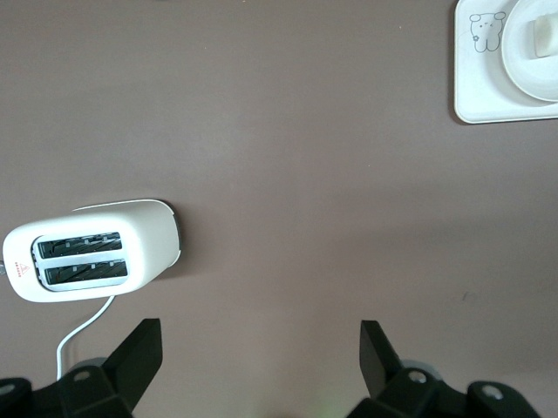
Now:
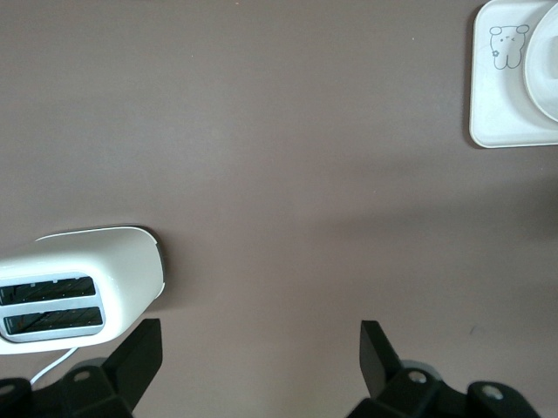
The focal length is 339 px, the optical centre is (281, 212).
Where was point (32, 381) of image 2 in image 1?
[63, 343]
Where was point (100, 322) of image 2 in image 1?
[125, 274]
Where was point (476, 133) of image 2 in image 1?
[461, 111]
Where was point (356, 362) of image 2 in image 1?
[356, 327]
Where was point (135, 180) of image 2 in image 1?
[155, 158]
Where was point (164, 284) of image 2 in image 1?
[180, 251]
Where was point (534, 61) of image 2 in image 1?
[511, 44]
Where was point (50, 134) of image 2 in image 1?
[82, 119]
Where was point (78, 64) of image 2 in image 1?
[108, 57]
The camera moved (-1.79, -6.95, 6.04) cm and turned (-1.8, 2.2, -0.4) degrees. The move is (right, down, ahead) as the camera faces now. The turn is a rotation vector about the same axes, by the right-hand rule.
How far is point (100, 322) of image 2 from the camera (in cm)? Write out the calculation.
Match in image 1: (125, 274)
Lens distortion: small
With the camera's turn undone = (125, 274) rotated by (1.8, -2.2, 0.4) degrees = (109, 263)
Parallax in y = 263 - 322 = -59 px
Pixels from centre = 263 - 212 = 51 px
Depth = (focal length * move down - pixels from centre * move ahead) / parallax = (339 * (-6.95) - 51 * 6.04) / (-59) = (-2356.05 - 308.04) / (-59) = -2664.09 / (-59) = 45.2 cm
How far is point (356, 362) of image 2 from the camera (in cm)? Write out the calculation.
Match in image 1: (356, 327)
Lens distortion: small
With the camera's turn undone = (356, 327) rotated by (1.8, -2.2, 0.4) degrees = (341, 315)
Parallax in y = 315 - 362 = -47 px
Pixels from centre = 315 - 212 = 103 px
Depth = (focal length * move down - pixels from centre * move ahead) / parallax = (339 * (-6.95) - 103 * 6.04) / (-47) = (-2356.05 - 622.12) / (-47) = -2978.17 / (-47) = 63.4 cm
